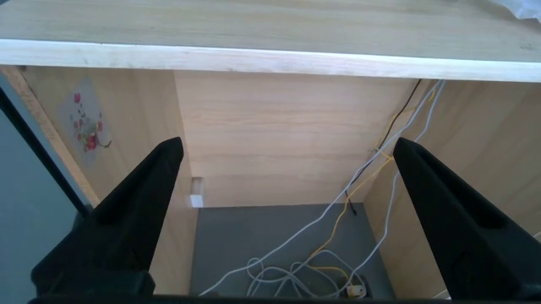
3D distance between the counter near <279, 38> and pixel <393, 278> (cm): 105.0
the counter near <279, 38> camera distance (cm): 22.2
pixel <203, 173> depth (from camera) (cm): 97.4
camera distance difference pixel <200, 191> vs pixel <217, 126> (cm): 13.1
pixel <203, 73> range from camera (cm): 69.8
